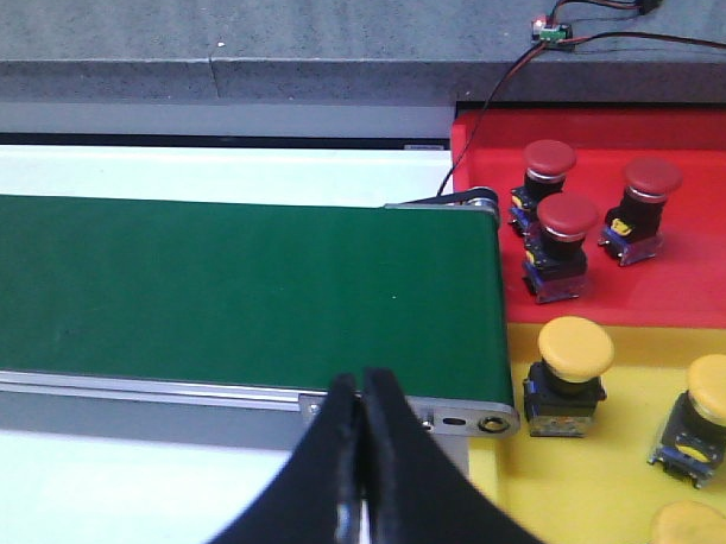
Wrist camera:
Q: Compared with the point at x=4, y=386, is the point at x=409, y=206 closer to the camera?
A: No
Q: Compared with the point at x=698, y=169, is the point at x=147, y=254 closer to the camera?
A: Yes
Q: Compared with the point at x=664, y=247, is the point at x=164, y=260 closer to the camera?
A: Yes
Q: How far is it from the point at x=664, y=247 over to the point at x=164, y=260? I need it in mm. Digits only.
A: 370
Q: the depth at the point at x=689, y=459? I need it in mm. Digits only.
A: 312
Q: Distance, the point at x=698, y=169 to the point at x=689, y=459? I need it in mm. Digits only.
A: 310
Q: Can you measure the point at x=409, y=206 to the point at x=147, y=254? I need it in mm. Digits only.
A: 177
